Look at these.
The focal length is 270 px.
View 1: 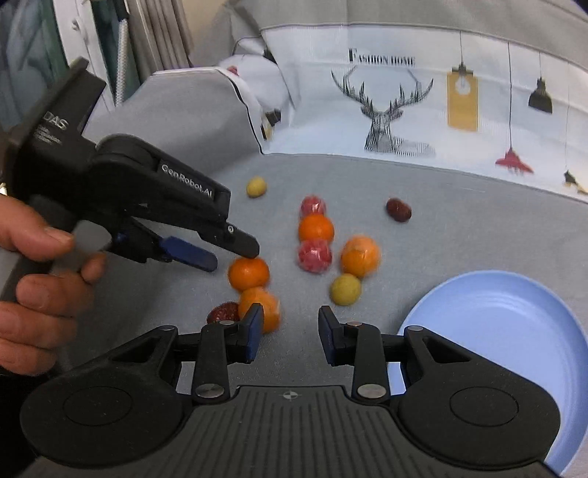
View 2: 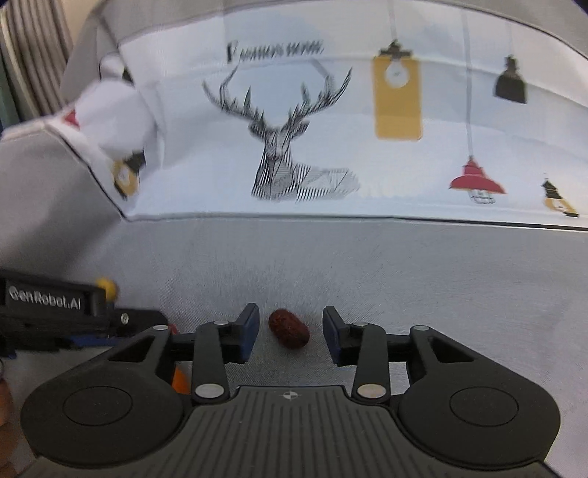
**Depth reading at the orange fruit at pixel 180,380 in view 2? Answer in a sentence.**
It's roughly 6.4 inches from the lens.

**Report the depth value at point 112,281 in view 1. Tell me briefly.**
About 12.2 inches from the camera.

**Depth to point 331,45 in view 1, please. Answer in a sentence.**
It's about 16.3 inches away.

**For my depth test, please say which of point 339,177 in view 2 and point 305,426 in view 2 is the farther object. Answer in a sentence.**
Point 339,177 in view 2 lies farther out.

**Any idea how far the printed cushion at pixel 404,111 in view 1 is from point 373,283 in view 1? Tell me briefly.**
Best guess: 14.1 inches.

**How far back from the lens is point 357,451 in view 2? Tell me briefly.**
1.5 inches or so.

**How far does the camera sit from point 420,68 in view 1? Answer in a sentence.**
The camera is 15.0 inches from point 420,68 in view 1.

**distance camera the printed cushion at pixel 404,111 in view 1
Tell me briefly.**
Depth: 16.8 inches.

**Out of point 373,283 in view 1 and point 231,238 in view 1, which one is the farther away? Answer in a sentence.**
Point 373,283 in view 1 is more distant.

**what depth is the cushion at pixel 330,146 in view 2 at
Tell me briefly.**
12.6 inches, roughly.

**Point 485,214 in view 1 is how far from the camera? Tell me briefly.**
11.1 inches, roughly.

